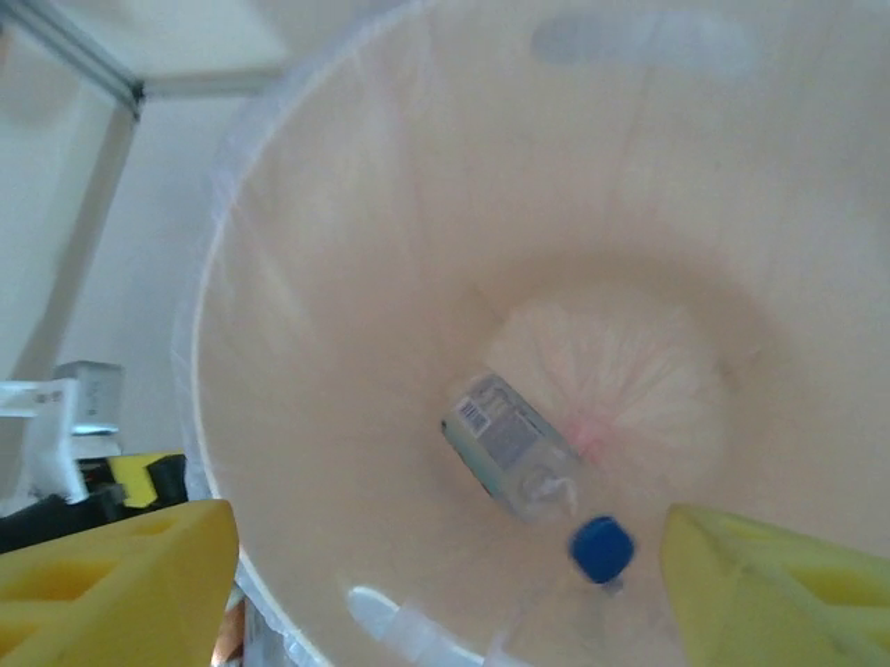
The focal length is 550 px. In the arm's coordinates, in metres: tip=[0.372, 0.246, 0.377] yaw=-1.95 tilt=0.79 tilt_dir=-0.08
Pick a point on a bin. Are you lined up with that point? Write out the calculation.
Bin: pixel (348, 278)
Going straight down, the gripper lands at: (577, 498)
Gap right in the picture ≈ -0.090 m
Gap up in the picture ≈ 0.105 m
Picture right, in the arm's axes = (cos(yaw), sin(yaw)) = (cos(-1.95), sin(-1.95)) = (-0.370, -0.929)
Picture up, in the arm's axes = (-sin(yaw), cos(yaw)) = (0.929, -0.370)
Move = gap right · picture right + gap up · picture up = -0.090 · (-0.370, -0.929) + 0.105 · (0.929, -0.370) = (0.131, 0.045) m
Goal = tip + move = (0.372, 0.246) + (0.131, 0.045) = (0.503, 0.291) m
Length of the move = √(0.131² + 0.045²) = 0.139 m
Lined up (within 0.02 m)? 0.139 ≥ 0.02, so no
